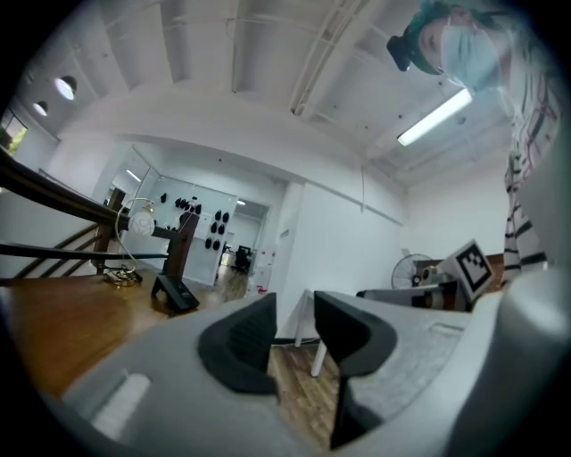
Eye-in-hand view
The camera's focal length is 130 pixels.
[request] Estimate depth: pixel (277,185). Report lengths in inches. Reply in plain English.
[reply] From the viewpoint of this photo, pixel (277,185) is 168.8 inches away.
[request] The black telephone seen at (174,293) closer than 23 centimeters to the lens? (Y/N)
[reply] N
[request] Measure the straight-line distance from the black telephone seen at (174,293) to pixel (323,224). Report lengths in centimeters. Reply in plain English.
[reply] The direct distance between the black telephone seen at (174,293) and pixel (323,224) works out to 186.1 centimeters.
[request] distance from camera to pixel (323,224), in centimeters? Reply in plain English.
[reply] The camera sees pixel (323,224) at a depth of 198.4 centimeters.
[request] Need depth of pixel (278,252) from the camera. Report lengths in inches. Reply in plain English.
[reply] Seen from the camera, pixel (278,252) lies at a depth of 101.2 inches.
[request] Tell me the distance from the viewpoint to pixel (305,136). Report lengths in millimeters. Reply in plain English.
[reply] The depth of pixel (305,136) is 2207 millimeters.
